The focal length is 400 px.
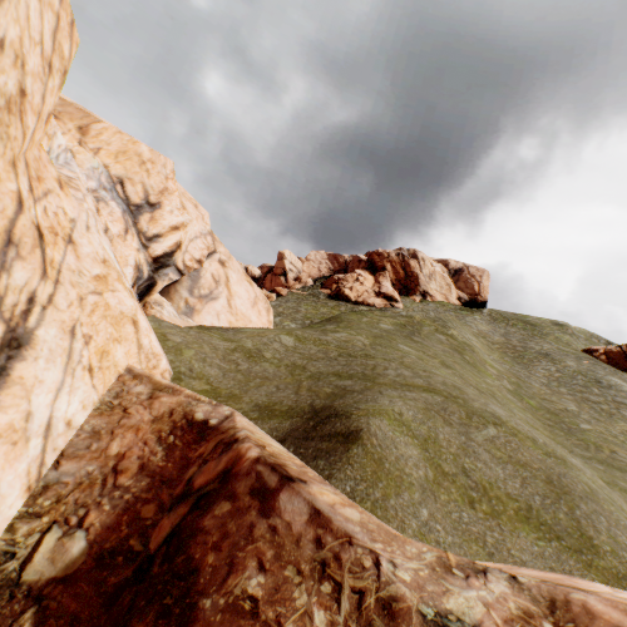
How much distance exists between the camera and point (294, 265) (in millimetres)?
78591

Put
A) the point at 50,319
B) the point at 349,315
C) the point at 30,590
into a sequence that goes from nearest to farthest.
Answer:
the point at 30,590 < the point at 50,319 < the point at 349,315

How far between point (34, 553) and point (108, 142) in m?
14.6

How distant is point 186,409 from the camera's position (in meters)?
8.86

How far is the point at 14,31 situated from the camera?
5.24 meters

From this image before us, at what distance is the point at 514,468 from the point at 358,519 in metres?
5.98

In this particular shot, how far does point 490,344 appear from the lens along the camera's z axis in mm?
46678

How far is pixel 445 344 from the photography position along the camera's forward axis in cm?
2855

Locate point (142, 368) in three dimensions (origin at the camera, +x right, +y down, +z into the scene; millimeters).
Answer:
(-4444, 1409, 10946)

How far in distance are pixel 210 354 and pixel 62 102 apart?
11.1 meters

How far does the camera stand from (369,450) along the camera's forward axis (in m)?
8.09

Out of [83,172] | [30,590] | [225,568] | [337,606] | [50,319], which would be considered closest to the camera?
[337,606]

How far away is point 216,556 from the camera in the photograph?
185 inches

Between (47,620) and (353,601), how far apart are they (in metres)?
3.69

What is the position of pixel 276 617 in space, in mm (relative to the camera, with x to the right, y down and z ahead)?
(-345, 2968, 4064)

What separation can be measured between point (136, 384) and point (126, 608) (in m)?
5.53

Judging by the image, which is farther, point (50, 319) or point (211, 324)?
point (211, 324)

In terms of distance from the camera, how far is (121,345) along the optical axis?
10.1m

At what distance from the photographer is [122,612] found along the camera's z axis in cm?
484

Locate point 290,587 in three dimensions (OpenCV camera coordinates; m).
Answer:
(-0.22, 2.83, 4.28)

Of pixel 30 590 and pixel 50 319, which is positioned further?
pixel 50 319

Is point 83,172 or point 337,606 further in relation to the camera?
point 83,172

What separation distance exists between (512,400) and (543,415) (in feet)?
7.45
